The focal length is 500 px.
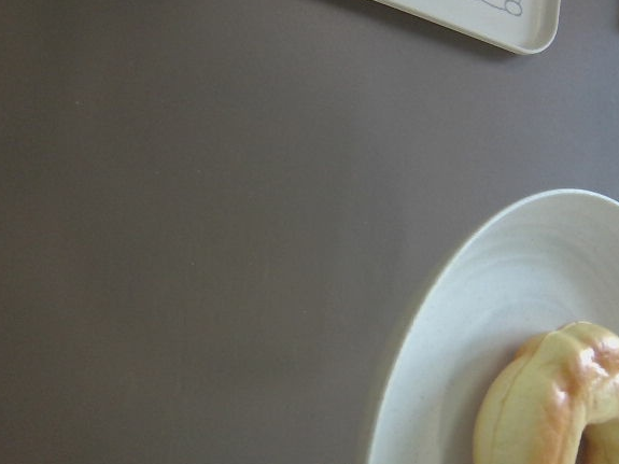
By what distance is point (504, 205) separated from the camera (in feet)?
1.336

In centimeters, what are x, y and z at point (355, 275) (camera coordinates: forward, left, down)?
(35.9, -3.3, 3.1)

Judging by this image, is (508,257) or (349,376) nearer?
(508,257)

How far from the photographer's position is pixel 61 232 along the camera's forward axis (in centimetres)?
29.5

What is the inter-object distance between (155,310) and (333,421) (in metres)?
0.145

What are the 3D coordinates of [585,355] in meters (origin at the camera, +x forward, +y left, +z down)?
(0.189, -0.105, 0.047)

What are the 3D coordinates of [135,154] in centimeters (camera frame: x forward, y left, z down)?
(31.0, 10.7, -4.8)

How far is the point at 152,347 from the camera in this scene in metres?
0.309

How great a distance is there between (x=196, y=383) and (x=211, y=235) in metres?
0.095

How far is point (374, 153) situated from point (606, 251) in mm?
185

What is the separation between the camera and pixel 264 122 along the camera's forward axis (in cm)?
34.0

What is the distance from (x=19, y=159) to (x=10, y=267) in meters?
0.062

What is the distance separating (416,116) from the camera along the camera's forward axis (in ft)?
1.250

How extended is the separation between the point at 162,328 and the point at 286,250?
95 millimetres

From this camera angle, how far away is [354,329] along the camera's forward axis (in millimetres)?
357

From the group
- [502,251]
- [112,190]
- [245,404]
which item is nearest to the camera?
[502,251]

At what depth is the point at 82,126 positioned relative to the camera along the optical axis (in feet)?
0.987

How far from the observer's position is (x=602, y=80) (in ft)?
1.477

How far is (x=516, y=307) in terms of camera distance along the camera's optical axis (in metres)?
0.202

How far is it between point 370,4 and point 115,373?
308 millimetres

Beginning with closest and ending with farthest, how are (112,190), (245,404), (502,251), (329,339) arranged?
(502,251), (112,190), (245,404), (329,339)

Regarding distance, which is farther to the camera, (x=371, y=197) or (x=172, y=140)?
(x=371, y=197)

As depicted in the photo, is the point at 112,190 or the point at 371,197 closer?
the point at 112,190
